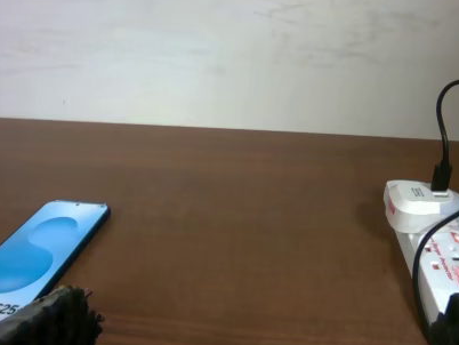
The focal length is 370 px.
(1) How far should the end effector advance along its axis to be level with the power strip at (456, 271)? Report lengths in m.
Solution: Around 0.180 m forward.
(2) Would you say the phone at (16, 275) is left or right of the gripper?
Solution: I'd say left.
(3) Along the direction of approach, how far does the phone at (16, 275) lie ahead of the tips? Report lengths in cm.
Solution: Estimated 17.5 cm.
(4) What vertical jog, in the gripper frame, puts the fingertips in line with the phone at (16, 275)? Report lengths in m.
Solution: The up/down offset of the phone at (16, 275) from the tool axis, in the tool frame, is 0.139 m down.
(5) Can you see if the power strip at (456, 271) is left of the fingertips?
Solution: No.
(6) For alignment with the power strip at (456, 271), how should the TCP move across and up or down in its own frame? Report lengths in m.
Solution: Move the gripper 0.159 m right and 0.136 m down.
